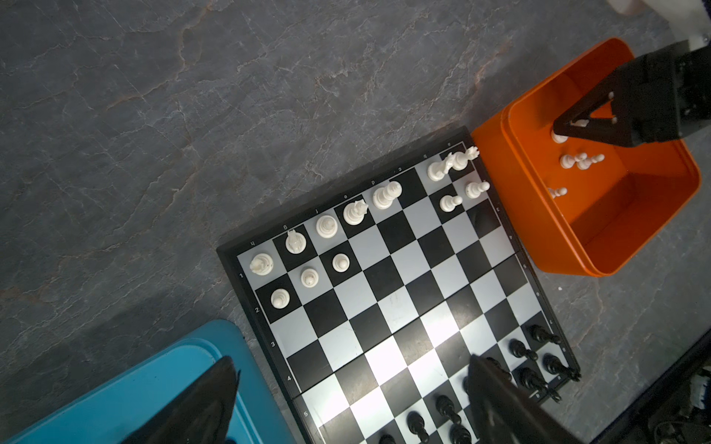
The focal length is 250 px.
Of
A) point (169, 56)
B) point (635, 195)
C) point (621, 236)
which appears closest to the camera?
point (169, 56)

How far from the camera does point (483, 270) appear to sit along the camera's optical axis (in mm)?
262

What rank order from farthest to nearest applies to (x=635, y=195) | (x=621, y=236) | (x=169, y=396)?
(x=635, y=195) → (x=621, y=236) → (x=169, y=396)

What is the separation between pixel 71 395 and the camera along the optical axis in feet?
0.676

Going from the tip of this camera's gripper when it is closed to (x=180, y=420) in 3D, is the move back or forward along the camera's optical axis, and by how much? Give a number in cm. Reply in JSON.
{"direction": "back", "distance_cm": 3.0}

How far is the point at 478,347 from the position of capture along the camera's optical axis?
25.4 centimetres

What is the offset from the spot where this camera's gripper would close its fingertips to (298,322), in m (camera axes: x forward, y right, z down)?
(0.131, -0.049, 0.031)

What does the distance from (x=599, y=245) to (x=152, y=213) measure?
47.3 centimetres

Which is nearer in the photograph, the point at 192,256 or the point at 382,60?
the point at 192,256

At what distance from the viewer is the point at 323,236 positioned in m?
0.231

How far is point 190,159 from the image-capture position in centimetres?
23.8

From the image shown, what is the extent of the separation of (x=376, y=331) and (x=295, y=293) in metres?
0.084

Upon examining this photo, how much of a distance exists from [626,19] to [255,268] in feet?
1.895

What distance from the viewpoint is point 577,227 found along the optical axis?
30.3 centimetres

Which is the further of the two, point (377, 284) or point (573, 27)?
point (573, 27)

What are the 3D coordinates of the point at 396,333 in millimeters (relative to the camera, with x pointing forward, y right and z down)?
(240, 42, 97)

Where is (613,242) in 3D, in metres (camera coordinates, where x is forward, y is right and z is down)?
(0.277, 0.291, 0.016)

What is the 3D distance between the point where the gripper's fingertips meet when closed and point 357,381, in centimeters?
16.0

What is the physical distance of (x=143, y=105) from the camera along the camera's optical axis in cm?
23.5

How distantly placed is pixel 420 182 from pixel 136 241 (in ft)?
0.897

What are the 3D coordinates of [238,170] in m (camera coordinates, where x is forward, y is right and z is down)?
(0.244, -0.113, -0.051)

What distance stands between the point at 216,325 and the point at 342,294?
11.1 cm

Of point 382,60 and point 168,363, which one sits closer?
point 168,363

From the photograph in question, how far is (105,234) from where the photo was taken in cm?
22.1

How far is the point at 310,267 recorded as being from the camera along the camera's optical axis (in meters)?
0.231

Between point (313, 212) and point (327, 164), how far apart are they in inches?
2.17

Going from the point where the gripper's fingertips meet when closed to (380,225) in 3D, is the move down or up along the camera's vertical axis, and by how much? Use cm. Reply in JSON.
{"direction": "up", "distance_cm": 5.1}
